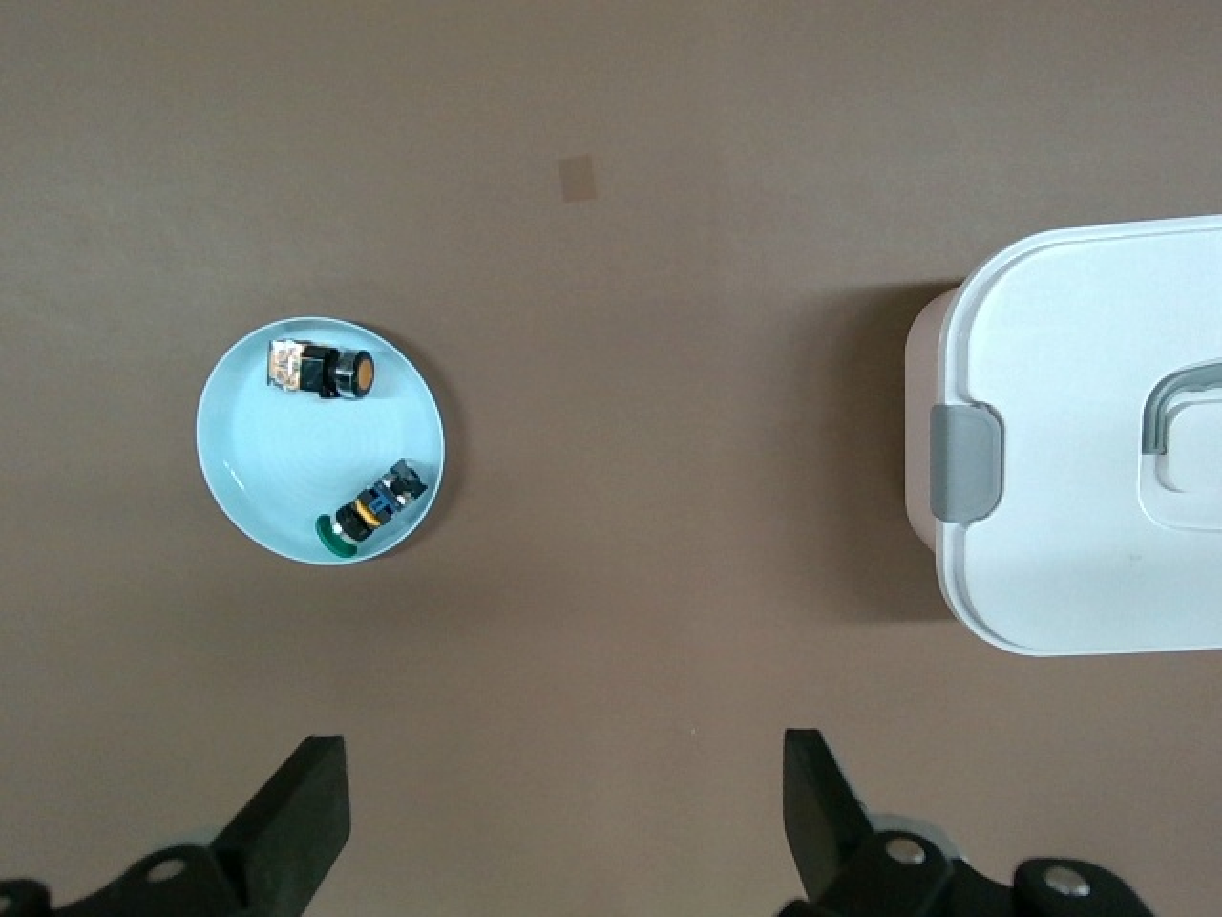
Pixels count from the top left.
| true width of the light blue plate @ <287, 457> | 18.5 centimeters. |
